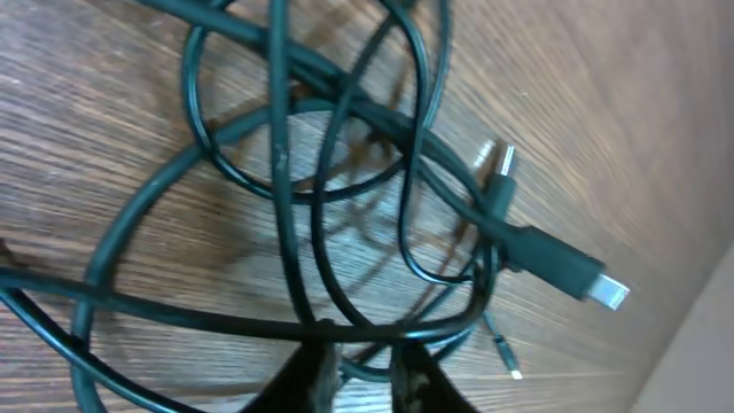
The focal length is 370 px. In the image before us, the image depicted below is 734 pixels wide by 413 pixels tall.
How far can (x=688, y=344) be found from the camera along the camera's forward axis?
54.7cm

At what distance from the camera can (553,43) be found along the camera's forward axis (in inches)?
6.00

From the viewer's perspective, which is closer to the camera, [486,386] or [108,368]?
[108,368]

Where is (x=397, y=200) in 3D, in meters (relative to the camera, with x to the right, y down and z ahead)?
(0.011, -0.003, 0.135)

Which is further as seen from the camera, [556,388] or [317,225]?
[556,388]

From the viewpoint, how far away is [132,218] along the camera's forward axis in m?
0.086

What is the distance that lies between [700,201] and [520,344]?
27.8 cm

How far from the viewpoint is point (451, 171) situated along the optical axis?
129 millimetres

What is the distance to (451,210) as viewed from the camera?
6.06 inches

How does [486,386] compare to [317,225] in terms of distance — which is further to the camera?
[486,386]

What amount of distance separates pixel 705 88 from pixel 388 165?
0.285 m

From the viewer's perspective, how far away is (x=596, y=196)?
0.227 meters

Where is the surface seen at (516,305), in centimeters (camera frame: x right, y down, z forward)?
(8.8, 5.8, 21.9)

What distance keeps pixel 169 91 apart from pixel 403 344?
0.076 meters

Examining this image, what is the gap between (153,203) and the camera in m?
0.089

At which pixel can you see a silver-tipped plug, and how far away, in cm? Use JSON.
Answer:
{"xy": [570, 273], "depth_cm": 9.9}

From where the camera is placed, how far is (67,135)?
0.076 metres

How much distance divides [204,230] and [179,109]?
3.2cm
